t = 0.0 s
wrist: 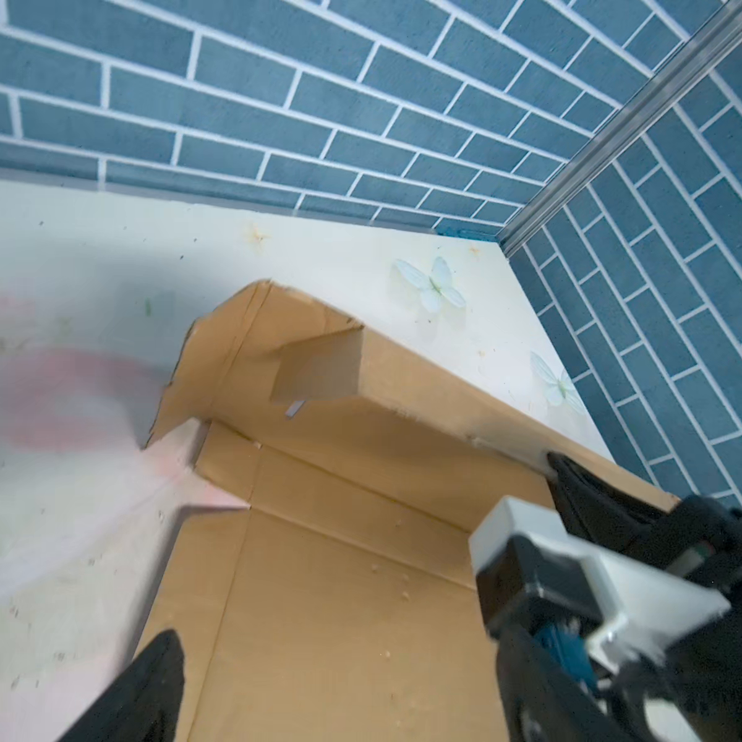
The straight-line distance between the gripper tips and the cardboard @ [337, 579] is 25.1 cm.
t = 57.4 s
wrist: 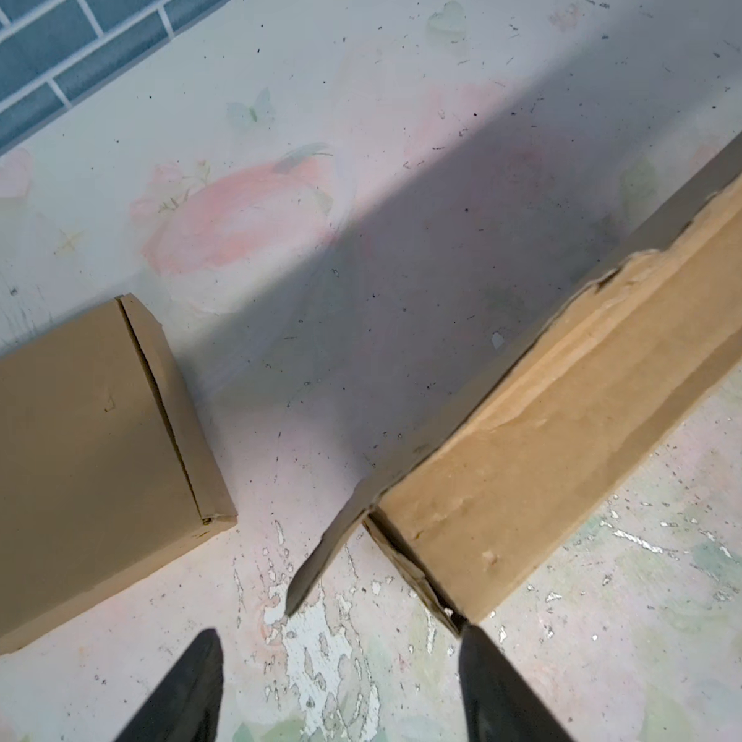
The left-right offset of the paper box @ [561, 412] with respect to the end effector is 8.1 cm to the right.
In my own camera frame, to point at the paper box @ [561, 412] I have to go up.
